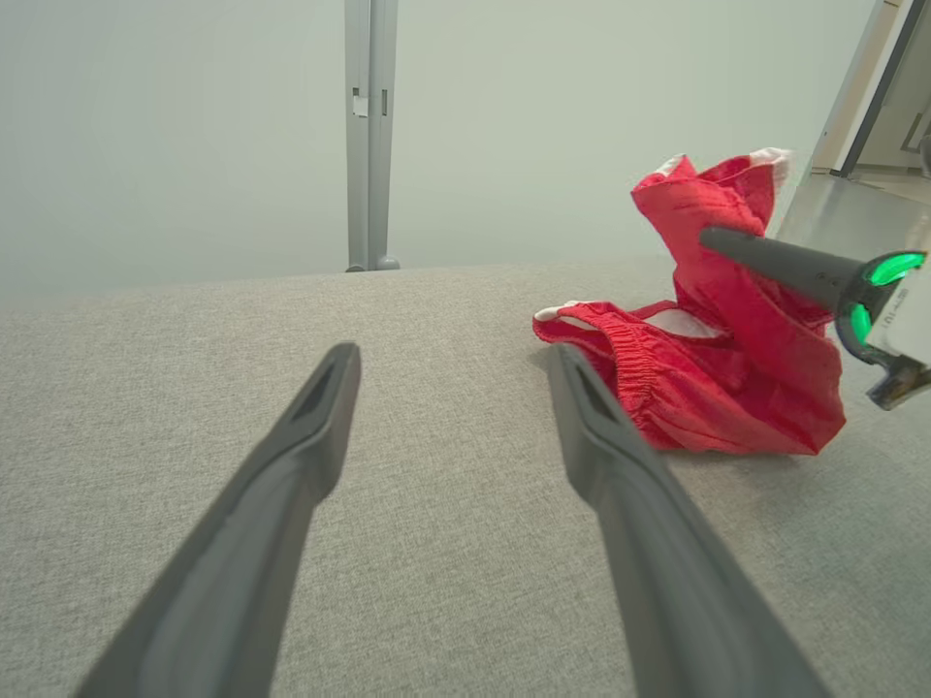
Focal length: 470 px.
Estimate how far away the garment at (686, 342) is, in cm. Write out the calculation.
Physical size ≈ 17.2 cm
Edge pixels: (672, 159), (695, 450)
Size in the image = √((695 - 672)² + (450 - 159)²) = 292 px
Distance from the camera = focal length × physical size / size in the image = 470 × 17.2 / 292 = 27.7 cm
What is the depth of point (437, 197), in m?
0.79
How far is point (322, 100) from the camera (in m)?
0.65
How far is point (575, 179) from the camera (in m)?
0.86
